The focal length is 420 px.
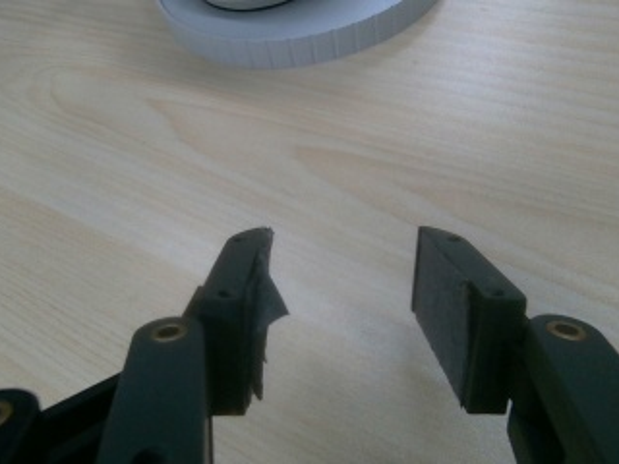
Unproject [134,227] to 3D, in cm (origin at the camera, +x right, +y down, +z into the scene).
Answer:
(-7.0, -0.2, 16.8)

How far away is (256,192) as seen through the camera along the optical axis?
0.547ft

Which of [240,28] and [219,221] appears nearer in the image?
[219,221]

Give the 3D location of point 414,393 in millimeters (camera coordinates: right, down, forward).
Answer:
(30, 46, 121)

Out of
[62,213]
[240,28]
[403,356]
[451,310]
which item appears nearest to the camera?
[451,310]

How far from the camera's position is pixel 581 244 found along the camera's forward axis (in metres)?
0.136

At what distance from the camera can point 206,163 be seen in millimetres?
179

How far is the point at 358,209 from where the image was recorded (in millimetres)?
155

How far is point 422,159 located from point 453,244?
7.9 centimetres

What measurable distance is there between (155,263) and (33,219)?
67 mm

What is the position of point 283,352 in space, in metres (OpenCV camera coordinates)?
(-0.008, 0.038, 0.133)

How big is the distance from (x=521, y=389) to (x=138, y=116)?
0.194 meters

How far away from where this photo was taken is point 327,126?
17.8cm

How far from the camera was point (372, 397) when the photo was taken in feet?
0.402

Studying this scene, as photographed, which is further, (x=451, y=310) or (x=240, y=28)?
(x=240, y=28)

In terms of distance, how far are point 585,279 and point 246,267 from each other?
0.354 ft

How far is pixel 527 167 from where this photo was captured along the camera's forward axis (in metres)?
0.153

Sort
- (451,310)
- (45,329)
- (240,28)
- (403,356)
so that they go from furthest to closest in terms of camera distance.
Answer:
(240,28) → (45,329) → (403,356) → (451,310)

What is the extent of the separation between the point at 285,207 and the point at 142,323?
6.6 cm

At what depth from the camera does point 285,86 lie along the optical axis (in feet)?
0.642

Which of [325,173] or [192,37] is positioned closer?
[325,173]

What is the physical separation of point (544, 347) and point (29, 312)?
168mm

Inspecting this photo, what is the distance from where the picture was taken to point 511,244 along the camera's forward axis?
0.457 ft
